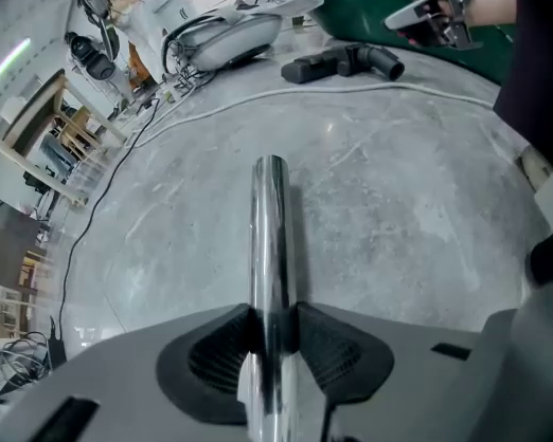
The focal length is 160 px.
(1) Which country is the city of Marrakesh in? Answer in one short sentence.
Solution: Marrakesh is in Morocco.
(2) Which is the more distant of pixel column 235, row 215 and pixel column 256, row 108? Format: JSON
Solution: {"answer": "pixel column 256, row 108"}
(3) which is deeper pixel column 195, row 302 or pixel column 251, row 144
Format: JSON
Solution: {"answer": "pixel column 251, row 144"}
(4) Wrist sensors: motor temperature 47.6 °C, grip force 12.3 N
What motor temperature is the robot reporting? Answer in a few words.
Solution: 47.6 °C
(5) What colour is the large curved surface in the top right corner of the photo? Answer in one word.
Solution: Green
(6) depth check: pixel column 323, row 226 beyond the wand seen at column 270, row 228? Format: JSON
Solution: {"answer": true}
(7) Need depth of pixel column 221, row 176 from the camera. Report lengths in millimetres. A rough figure will do. Format: JSON
Solution: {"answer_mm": 195}
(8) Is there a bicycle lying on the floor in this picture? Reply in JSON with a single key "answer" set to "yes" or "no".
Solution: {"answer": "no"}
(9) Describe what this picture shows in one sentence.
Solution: A gripper holds a shiny metal tube over a grey surface, with a black object, cables and assorted equipment and furniture in the background.
